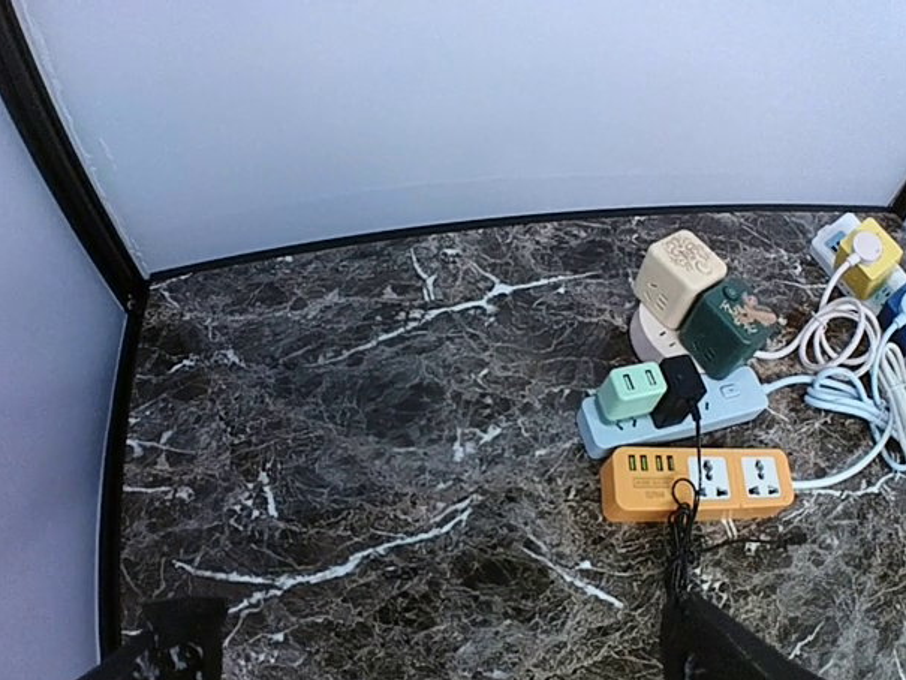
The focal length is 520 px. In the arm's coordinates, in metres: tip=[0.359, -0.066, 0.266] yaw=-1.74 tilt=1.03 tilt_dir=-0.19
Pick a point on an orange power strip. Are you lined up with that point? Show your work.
Orange power strip: pixel (748, 486)
Going straight down, the gripper lands at: (438, 664)
Offset right in the picture ≈ 0.235 m
Offset up in the picture ≈ 0.106 m
Picture right, in the arm's axes = (cos(yaw), sin(yaw)) = (cos(-1.74), sin(-1.74)) = (-0.168, -0.986)
Picture up, in the arm's axes = (-sin(yaw), cos(yaw)) = (0.986, -0.168)
Move = offset right × picture right + offset up × picture up = 0.235 × (-0.168, -0.986) + 0.106 × (0.986, -0.168) = (0.065, -0.250) m
Goal = tip + move = (0.359, -0.066) + (0.065, -0.250) = (0.424, -0.316) m
Distance to move = √(0.065² + (-0.250)²) = 0.258 m
Lined up (within 0.02 m)? 0.258 ≥ 0.02, so no
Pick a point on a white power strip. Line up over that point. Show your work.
White power strip: pixel (734, 400)
Going straight down, the gripper lands at: (438, 664)
Offset right in the picture ≈ 0.248 m
Offset up in the picture ≈ 0.183 m
Picture right, in the arm's axes = (cos(yaw), sin(yaw)) = (cos(-1.74), sin(-1.74)) = (-0.168, -0.986)
Picture up, in the arm's axes = (-sin(yaw), cos(yaw)) = (0.986, -0.168)
Move = offset right × picture right + offset up × picture up = 0.248 × (-0.168, -0.986) + 0.183 × (0.986, -0.168) = (0.139, -0.275) m
Goal = tip + move = (0.359, -0.066) + (0.139, -0.275) = (0.498, -0.341) m
Distance to move = √(0.139² + (-0.275)²) = 0.308 m
Lined up already (within 0.02 m)? 0.308 ≥ 0.02, so no
